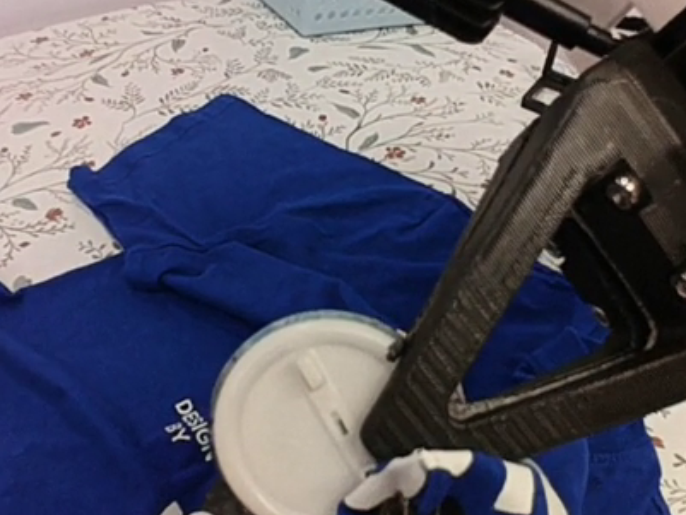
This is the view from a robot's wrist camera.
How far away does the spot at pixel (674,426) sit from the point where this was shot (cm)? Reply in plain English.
About 25.9 cm from the camera.
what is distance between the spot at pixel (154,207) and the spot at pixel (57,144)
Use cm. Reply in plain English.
Looks like 12.8 cm.
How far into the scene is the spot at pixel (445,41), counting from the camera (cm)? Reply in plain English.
It's about 59.0 cm away.
